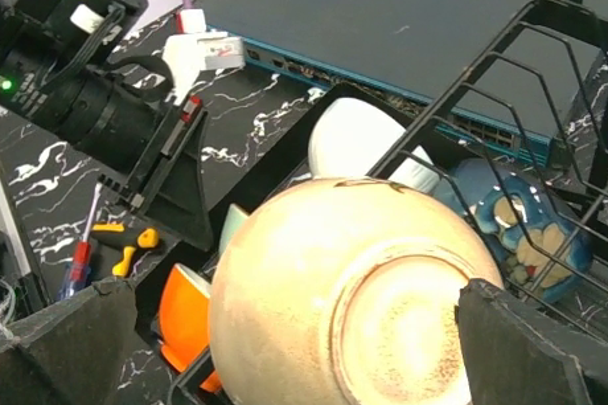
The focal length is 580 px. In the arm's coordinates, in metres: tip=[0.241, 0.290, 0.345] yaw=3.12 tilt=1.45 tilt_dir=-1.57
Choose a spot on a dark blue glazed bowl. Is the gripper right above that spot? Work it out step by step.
Dark blue glazed bowl: at (521, 258)
Going straight down, the gripper lands at: (317, 332)
Gap right in the picture ≈ 0.096 m
Gap up in the picture ≈ 0.121 m
Picture right, in the arm's axes = (cos(yaw), sin(yaw)) = (cos(3.12), sin(3.12)) = (-1.000, 0.022)
Picture up, in the arm's axes = (-sin(yaw), cos(yaw)) = (-0.022, -1.000)
Move = gap right * picture right + gap up * picture up = 0.096 * (-1.000, 0.022) + 0.121 * (-0.022, -1.000) = (-0.099, -0.119) m
New position = tip + move = (0.241, 0.290) + (-0.099, -0.119) = (0.142, 0.171) m
Distance to move = sqrt((-0.099)^2 + (-0.119)^2) = 0.155 m
Lined up (within 0.02 m)? 0.155 >= 0.02, so no
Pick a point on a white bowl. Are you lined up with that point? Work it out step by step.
White bowl: at (357, 133)
Going straight down, the gripper lands at: (317, 332)
Gap right in the picture ≈ -0.005 m (measured in the arm's xy plane; from this camera angle, the point appears right of the landing spot)
Gap up in the picture ≈ 0.232 m
Picture right, in the arm's axes = (cos(yaw), sin(yaw)) = (cos(3.12), sin(3.12)) = (-1.000, 0.022)
Picture up, in the arm's axes = (-sin(yaw), cos(yaw)) = (-0.022, -1.000)
Move = gap right * picture right + gap up * picture up = -0.005 * (-1.000, 0.022) + 0.232 * (-0.022, -1.000) = (0.000, -0.232) m
New position = tip + move = (0.241, 0.290) + (0.000, -0.232) = (0.241, 0.058) m
Distance to move = sqrt(0.000^2 + (-0.232)^2) = 0.232 m
Lined up (within 0.02 m)? 0.232 >= 0.02, so no
